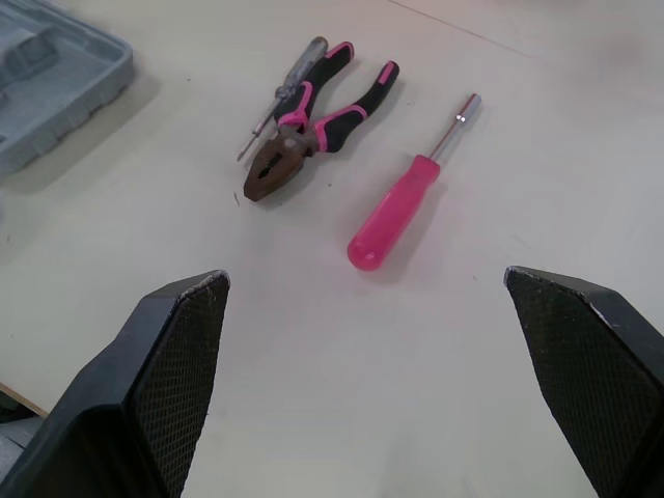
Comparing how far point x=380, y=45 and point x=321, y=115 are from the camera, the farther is point x=380, y=45.
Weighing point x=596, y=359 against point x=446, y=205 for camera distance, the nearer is point x=596, y=359.
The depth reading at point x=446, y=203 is 9.7in.
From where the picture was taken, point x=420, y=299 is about 8.5in away.
